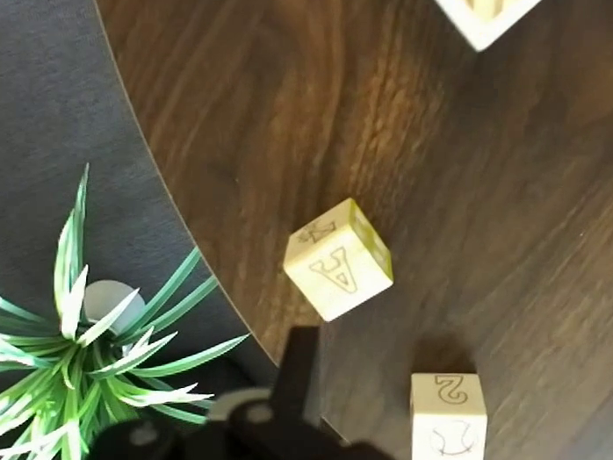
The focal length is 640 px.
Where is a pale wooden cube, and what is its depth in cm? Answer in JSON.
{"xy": [337, 255], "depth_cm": 23.4}
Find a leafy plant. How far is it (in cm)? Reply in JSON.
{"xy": [88, 386], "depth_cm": 85.0}
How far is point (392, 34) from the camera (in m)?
0.227
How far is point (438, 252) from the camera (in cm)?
26.6
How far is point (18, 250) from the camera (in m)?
0.952
